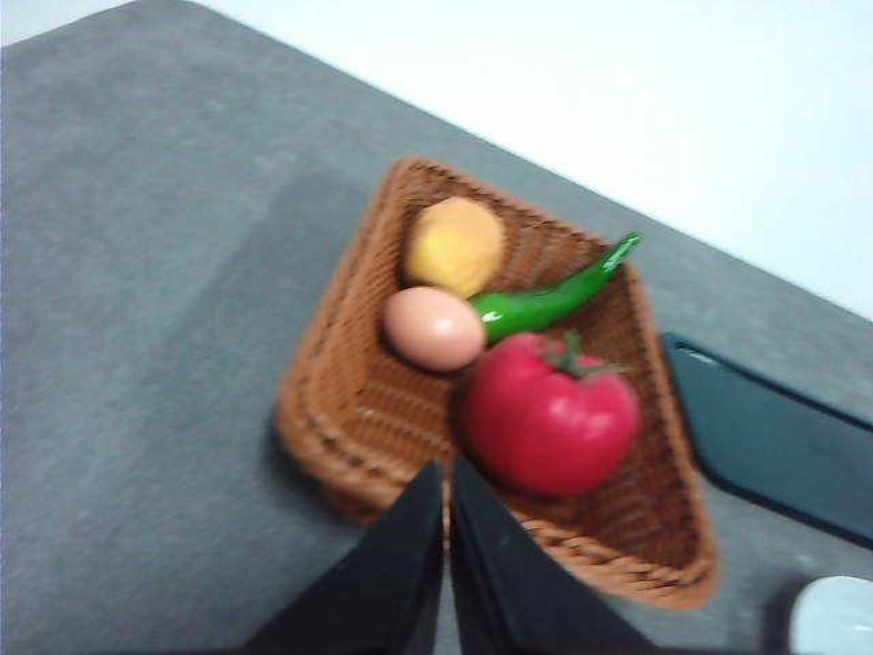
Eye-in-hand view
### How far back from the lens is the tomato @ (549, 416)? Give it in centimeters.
27.1 cm.

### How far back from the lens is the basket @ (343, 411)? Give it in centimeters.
30.2 cm.

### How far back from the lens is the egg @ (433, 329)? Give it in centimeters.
33.0 cm.

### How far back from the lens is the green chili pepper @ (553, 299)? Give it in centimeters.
41.6 cm.

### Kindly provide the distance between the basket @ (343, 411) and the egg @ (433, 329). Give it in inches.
2.6 in.

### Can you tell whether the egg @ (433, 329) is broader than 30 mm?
Yep.

